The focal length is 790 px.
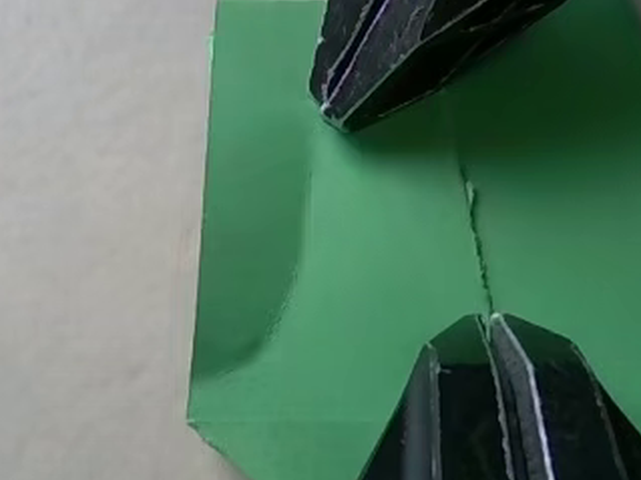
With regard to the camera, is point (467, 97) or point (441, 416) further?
point (467, 97)

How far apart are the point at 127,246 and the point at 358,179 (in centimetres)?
3.4

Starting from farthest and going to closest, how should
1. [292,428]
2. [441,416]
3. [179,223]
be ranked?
[179,223]
[292,428]
[441,416]

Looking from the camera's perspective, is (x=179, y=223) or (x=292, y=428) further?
(x=179, y=223)

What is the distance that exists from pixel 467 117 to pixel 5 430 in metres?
0.08

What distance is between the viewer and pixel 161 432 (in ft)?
0.33

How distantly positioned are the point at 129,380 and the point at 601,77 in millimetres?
86

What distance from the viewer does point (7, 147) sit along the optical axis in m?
0.13

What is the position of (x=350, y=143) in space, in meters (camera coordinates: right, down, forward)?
(0.005, -0.014, 0.119)

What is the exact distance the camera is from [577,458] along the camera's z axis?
6.3 centimetres

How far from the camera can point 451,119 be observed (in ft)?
0.39

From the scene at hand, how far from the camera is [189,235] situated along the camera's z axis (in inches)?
4.55

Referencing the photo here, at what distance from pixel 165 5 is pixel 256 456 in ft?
0.27

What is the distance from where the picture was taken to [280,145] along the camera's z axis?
0.12 m

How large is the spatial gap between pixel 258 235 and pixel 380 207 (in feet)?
0.06

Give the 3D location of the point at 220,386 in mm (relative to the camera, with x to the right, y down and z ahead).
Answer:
(-12, 19, 102)

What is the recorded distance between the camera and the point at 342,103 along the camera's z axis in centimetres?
11.7

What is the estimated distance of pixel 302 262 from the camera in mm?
108

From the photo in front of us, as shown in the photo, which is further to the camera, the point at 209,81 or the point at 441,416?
the point at 209,81

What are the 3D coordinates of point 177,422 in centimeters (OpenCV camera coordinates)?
(-1.8, 2.3, 10.2)

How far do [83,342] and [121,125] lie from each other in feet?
0.12

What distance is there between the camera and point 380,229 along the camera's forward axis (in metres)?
0.11

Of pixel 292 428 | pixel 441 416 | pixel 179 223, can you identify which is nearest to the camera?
pixel 441 416
